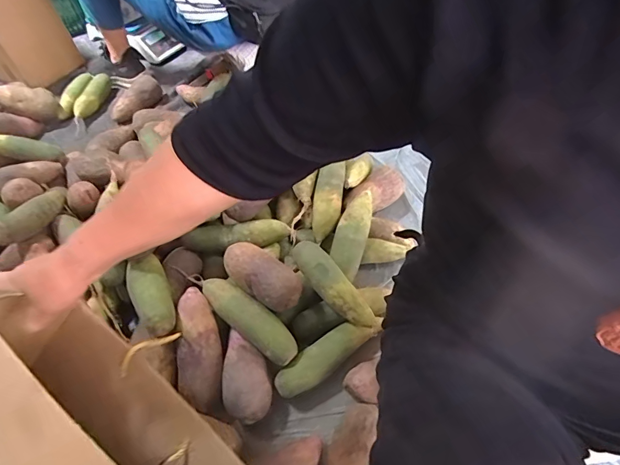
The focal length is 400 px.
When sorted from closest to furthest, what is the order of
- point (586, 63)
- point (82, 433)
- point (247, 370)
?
point (586, 63), point (82, 433), point (247, 370)

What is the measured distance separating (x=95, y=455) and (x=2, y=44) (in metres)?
1.440

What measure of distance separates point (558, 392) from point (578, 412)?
20mm

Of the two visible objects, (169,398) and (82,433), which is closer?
(82,433)

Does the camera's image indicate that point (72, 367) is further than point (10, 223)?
No

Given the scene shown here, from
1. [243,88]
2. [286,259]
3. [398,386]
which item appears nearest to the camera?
[243,88]

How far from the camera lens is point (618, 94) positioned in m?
0.155

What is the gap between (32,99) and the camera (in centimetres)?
112.3

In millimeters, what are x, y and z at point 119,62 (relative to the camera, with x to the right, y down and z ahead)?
(-600, -534, 1261)

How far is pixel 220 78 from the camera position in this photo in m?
1.117

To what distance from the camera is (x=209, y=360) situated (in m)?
0.636

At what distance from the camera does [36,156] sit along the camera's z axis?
0.965 metres

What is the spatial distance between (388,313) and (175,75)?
3.979 feet

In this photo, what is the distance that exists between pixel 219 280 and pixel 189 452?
28.2 centimetres

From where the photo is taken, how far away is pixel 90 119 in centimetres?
117.3

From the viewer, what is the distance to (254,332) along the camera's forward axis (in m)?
0.648

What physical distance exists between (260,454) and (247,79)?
554 millimetres

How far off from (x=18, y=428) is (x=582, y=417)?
0.485 meters

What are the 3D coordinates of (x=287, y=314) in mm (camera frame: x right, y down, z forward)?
(-40, 144, 704)

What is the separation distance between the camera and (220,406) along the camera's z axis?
2.107 feet

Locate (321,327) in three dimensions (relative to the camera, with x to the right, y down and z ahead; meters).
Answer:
(0.021, 0.164, 0.696)

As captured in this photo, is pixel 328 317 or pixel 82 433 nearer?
pixel 82 433

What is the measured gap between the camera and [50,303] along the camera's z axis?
40.4cm
